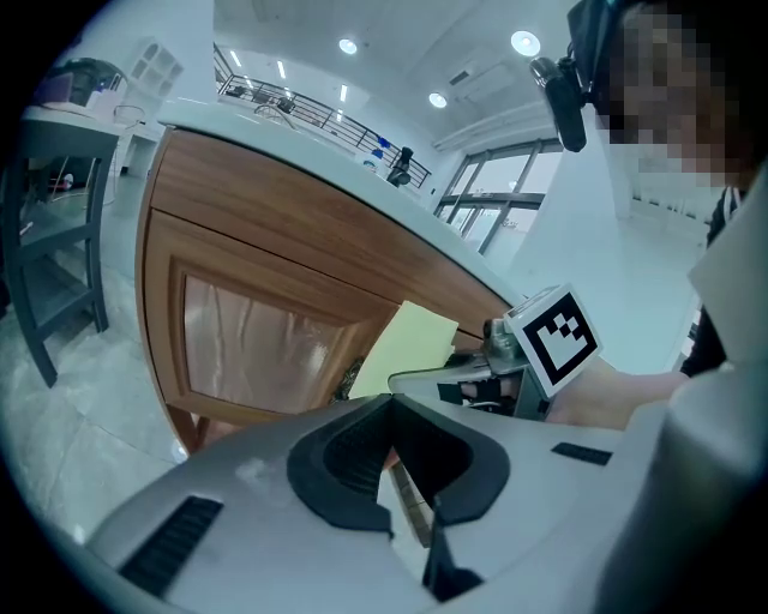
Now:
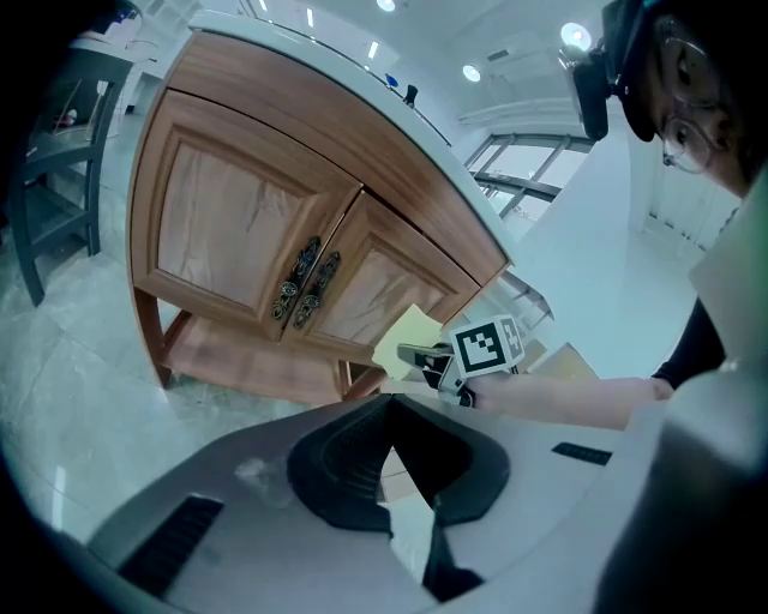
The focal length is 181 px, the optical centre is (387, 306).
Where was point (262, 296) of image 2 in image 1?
[308, 406]
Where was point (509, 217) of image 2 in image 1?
[499, 233]
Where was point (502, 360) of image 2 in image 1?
moved
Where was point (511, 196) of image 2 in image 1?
[498, 211]
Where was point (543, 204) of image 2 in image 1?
[530, 213]
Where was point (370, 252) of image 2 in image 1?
hidden
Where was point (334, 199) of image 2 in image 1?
[374, 323]
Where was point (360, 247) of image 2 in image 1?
hidden
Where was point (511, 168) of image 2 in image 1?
[492, 184]
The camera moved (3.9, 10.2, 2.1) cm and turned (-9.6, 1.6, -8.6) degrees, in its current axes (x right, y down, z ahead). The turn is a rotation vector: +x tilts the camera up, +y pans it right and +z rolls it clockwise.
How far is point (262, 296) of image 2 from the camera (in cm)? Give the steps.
Same point in image 1: (308, 406)
Lens distortion: too large to triangulate
Estimated depth ≈ 23.0 cm
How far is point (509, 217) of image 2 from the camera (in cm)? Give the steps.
Same point in image 1: (499, 233)
Lens distortion: too large to triangulate
Estimated depth ≈ 293.4 cm
